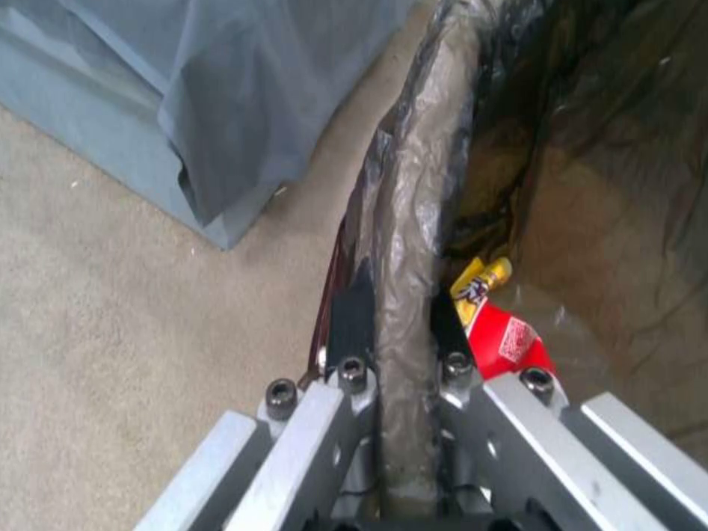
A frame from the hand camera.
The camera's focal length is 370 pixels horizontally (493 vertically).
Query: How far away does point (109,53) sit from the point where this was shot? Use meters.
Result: Roughly 0.344 meters from the viewpoint.
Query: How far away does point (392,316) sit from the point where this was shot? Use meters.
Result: Roughly 0.105 meters from the viewpoint.
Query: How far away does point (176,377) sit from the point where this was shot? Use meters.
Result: Roughly 0.441 meters from the viewpoint.
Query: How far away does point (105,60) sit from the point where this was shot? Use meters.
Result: Roughly 0.355 meters from the viewpoint.
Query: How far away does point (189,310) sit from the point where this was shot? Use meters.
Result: Roughly 0.481 meters from the viewpoint.
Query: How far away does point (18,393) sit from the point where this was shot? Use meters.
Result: Roughly 0.399 meters from the viewpoint.
